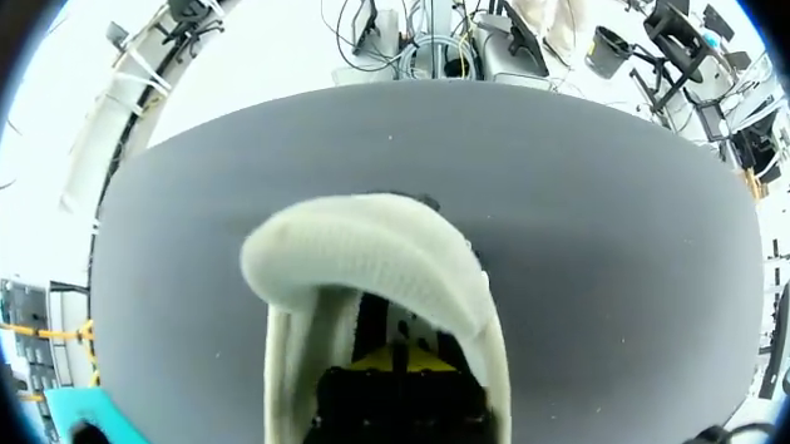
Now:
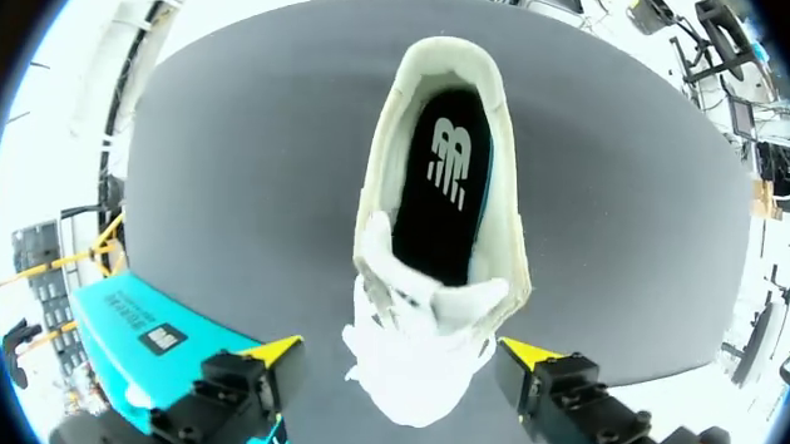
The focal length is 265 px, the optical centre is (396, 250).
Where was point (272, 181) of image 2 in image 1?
[206, 352]
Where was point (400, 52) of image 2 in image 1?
[335, 178]
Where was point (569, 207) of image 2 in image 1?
[584, 358]
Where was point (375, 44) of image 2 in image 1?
[304, 169]
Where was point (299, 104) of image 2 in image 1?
[222, 259]
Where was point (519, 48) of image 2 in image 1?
[497, 142]
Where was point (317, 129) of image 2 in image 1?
[243, 296]
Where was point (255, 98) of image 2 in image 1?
[183, 242]
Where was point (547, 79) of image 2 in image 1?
[540, 181]
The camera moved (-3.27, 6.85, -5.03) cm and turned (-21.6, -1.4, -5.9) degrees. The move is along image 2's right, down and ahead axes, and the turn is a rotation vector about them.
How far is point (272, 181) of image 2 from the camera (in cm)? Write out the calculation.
Match in image 1: (206, 352)
Lens distortion: too large to triangulate
Estimated depth ≈ 22.9 cm
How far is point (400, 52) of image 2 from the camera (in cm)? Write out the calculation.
Match in image 1: (335, 178)
Lens distortion: too large to triangulate
Estimated depth ≈ 19.0 cm
